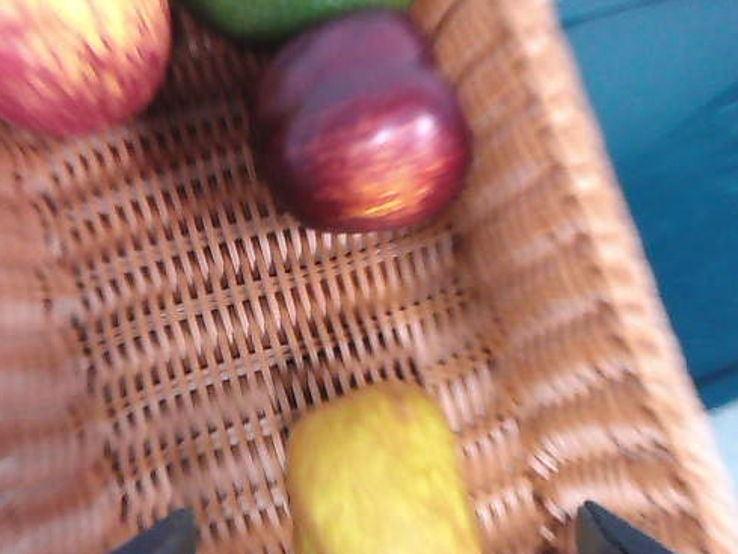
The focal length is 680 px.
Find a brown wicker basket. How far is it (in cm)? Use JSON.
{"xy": [121, 328], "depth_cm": 22.3}
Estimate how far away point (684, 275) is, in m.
0.26
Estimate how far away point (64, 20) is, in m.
0.17
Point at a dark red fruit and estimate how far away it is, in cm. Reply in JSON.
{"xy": [362, 141], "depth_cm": 18.5}
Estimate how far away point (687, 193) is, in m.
0.26
